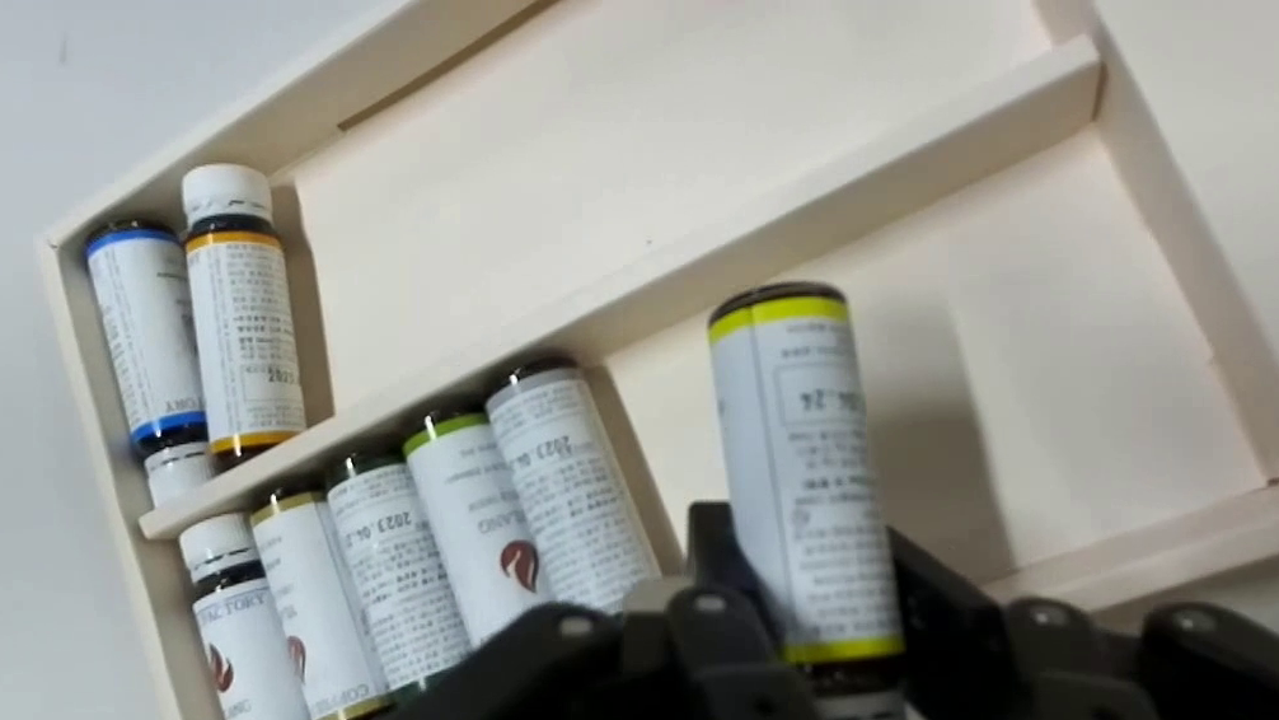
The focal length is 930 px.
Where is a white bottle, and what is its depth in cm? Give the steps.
Location: (807, 472)
Opposite edges: (737, 545), (883, 520)
Apparent size = sqrt((883 - 737)**2 + (545 - 520)**2) = 148 px
True size ~ 2.3 cm
Depth = focal length * true size / apparent size = 930 * 2.3 / 148 = 14.5 cm
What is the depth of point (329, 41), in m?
0.232
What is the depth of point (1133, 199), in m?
0.191
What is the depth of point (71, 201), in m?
0.289
